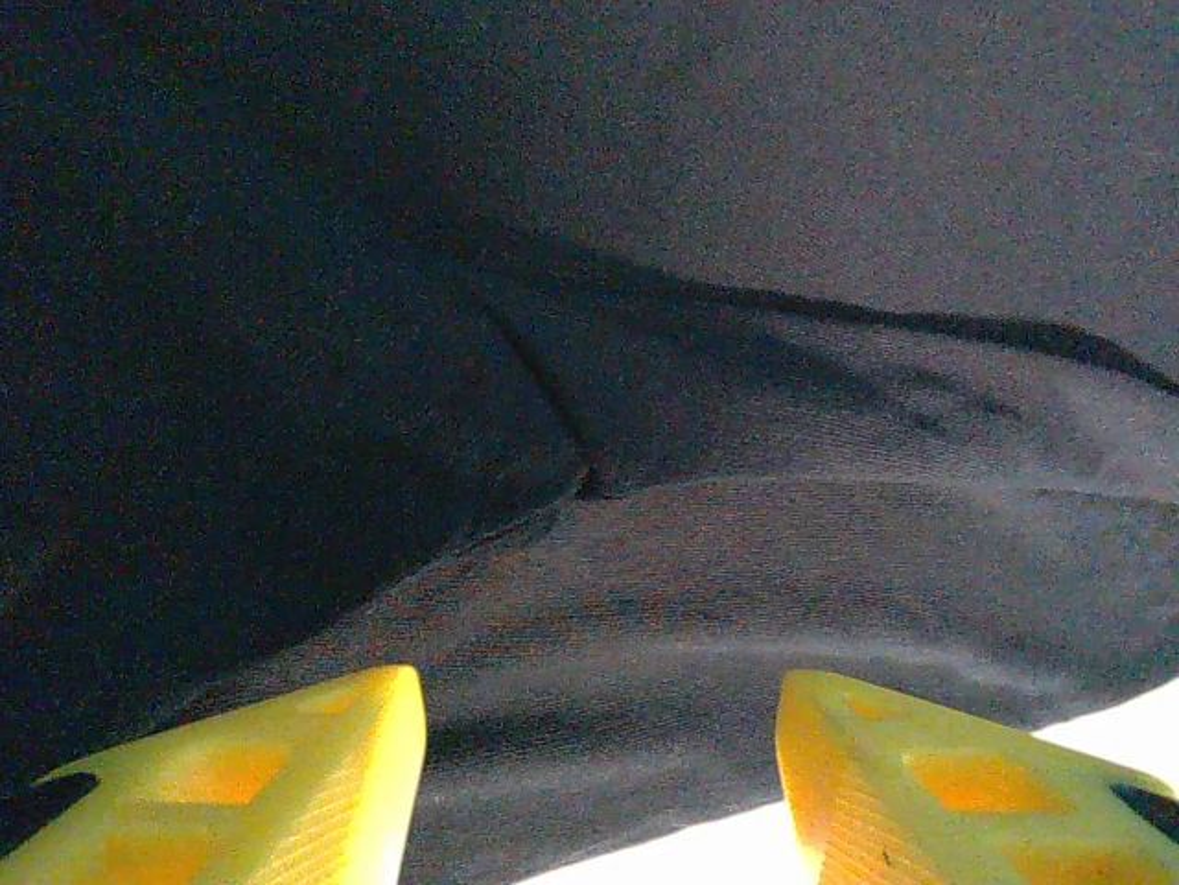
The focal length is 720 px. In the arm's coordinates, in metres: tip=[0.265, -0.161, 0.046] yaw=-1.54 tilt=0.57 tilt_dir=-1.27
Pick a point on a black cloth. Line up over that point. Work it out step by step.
Black cloth: pixel (345, 413)
Going straight down, the gripper lands at: (491, 587)
Error right in the image: about -0.020 m
Error up in the image: about 0.033 m
Image right, in the arm's axes = (cos(yaw), sin(yaw)) = (cos(-1.54), sin(-1.54)) = (0.031, -1.000)
Image up, in the arm's axes = (-sin(yaw), cos(yaw)) = (1.000, 0.031)
Move = error right * image right + error up * image up = -0.020 * (0.031, -1.000) + 0.033 * (1.000, 0.031) = (0.032, 0.021) m
Goal = tip + move = (0.265, -0.161) + (0.032, 0.021) = (0.297, -0.140) m
Distance to move = sqrt(0.032^2 + 0.021^2) = 0.038 m
Already lined up (within 0.02 m)? 0.038 >= 0.02, so no
